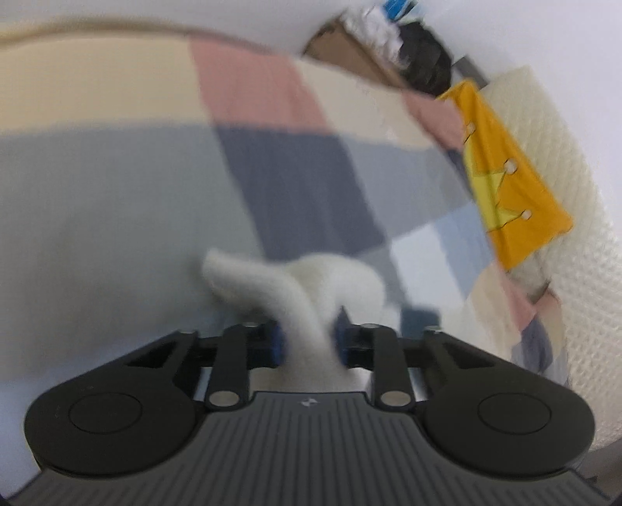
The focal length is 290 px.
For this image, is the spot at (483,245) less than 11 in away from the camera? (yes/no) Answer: no
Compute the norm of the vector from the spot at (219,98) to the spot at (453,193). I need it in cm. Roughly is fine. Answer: Roughly 56 cm in a straight line.
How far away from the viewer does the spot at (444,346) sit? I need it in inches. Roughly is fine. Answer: 3 in, roughly.
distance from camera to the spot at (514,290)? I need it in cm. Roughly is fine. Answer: Roughly 71 cm.
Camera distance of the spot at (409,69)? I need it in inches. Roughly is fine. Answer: About 35 in from the camera.
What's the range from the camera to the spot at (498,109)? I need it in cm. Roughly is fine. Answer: About 85 cm from the camera.
